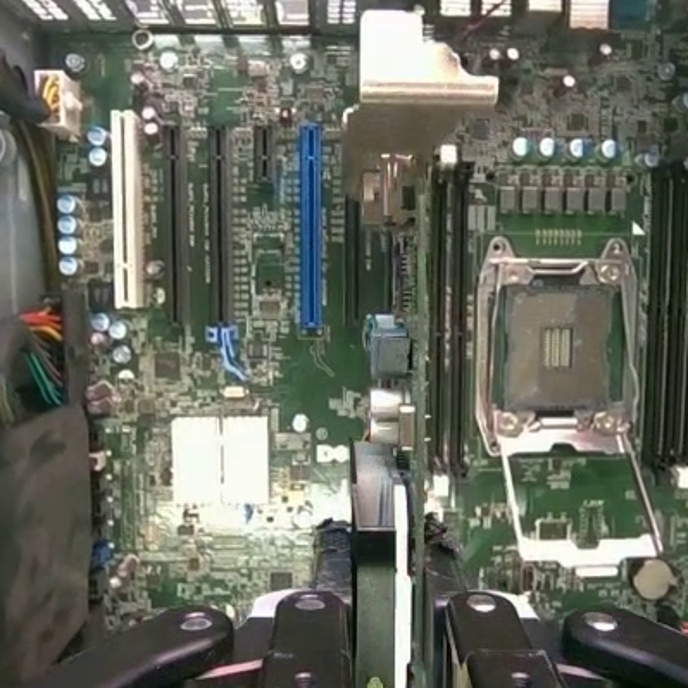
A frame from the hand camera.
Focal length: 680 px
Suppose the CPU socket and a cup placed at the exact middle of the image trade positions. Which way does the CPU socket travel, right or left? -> left
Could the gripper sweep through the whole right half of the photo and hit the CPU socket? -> yes
